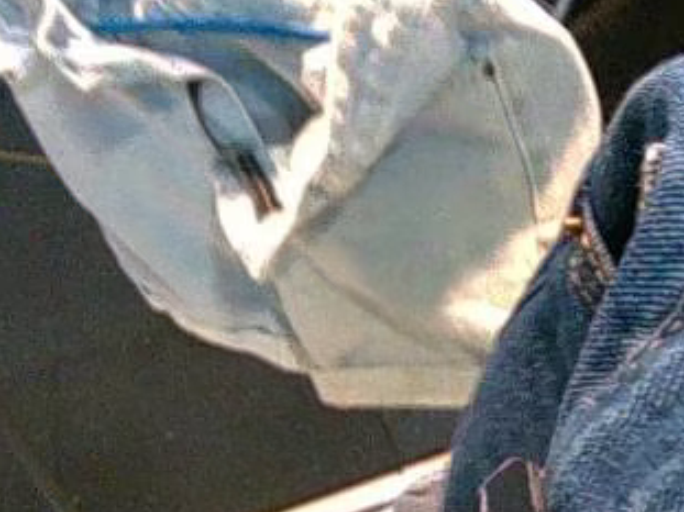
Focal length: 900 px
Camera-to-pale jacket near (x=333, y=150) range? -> approximately 40.2 cm
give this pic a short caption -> pale and blue fabric over a dark surface
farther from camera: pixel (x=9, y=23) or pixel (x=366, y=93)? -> pixel (x=9, y=23)
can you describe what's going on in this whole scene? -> a whitish piece of fabric, maybe a garment, with seams and a slit-like opening takes up much of the view, lit brightly in places. on the right there's dark blue denim-looking fabric with ribbed texture and stitching. behind them is a dark surface with faint lines, and a pale strip shows along the bottom.
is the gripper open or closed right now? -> can't tell, since no gripper fingers are clearly visible in the photo.
